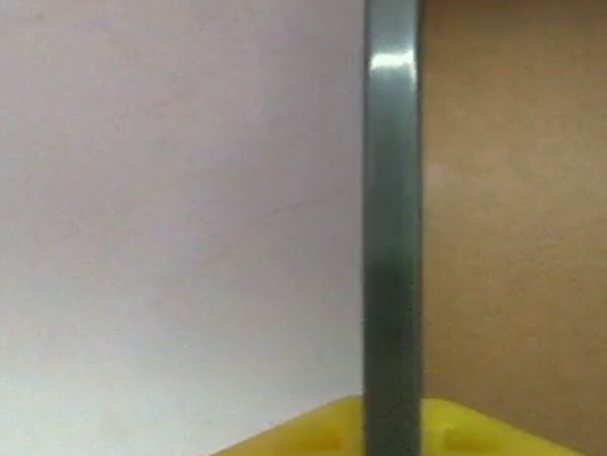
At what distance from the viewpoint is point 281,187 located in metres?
0.242

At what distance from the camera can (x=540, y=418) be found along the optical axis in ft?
0.394

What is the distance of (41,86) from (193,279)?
70 millimetres

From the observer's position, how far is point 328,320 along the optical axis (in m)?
0.246

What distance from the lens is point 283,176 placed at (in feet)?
0.794

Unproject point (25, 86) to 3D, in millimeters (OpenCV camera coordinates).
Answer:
(-79, -41, 236)

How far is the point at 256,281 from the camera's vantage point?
24.4 centimetres

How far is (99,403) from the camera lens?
0.800 ft

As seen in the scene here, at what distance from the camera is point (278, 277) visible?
0.244 meters

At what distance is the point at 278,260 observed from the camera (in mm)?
244

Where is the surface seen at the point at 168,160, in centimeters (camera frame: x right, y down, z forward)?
(-3.9, -2.0, 23.9)

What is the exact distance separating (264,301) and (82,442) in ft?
0.213

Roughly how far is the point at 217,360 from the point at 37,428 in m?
0.053

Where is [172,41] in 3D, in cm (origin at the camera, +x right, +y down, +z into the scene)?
(-3.8, -5.5, 23.7)

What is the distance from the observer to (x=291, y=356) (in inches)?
9.69

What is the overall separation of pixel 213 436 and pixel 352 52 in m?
0.121

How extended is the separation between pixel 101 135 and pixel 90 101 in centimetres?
1.0
